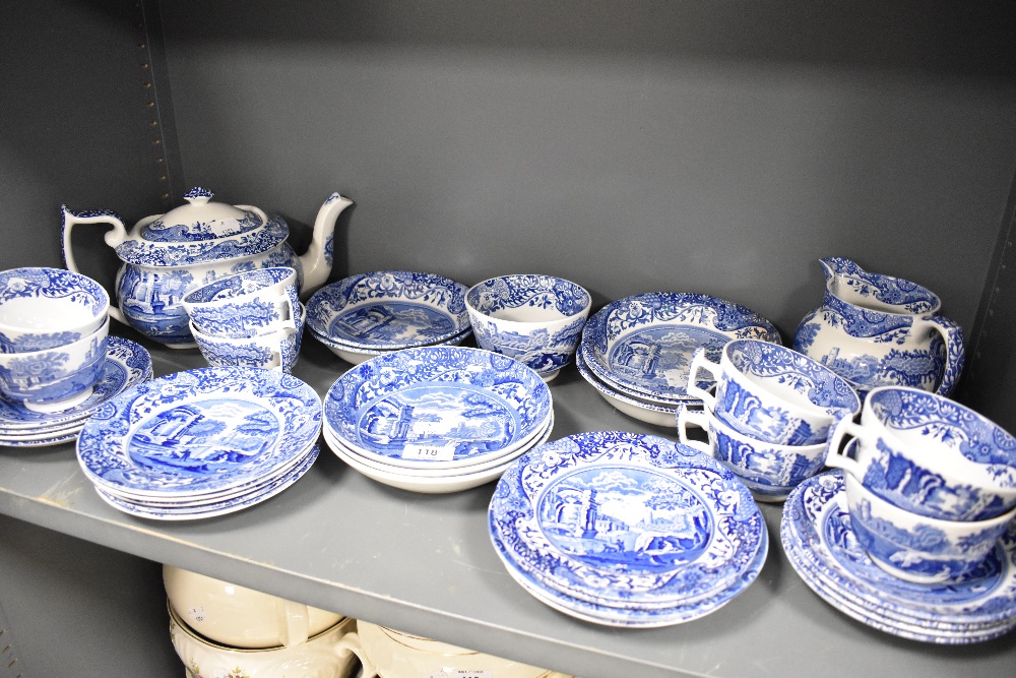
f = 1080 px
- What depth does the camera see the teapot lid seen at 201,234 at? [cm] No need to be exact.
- Maybe 91 cm.
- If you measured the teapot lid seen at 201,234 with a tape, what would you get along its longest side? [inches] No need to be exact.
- About 6 in.
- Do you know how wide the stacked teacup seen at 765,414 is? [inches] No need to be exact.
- About 4 in across.
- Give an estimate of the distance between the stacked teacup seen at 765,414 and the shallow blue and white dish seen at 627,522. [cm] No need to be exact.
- approx 12 cm
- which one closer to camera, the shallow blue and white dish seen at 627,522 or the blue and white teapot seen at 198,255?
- Going with the shallow blue and white dish.
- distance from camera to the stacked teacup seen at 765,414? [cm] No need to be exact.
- Around 72 cm.
